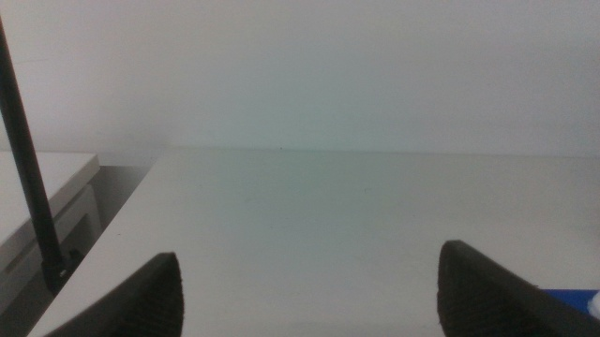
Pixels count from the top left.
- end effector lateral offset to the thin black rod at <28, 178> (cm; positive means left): 28
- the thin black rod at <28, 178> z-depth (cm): 43
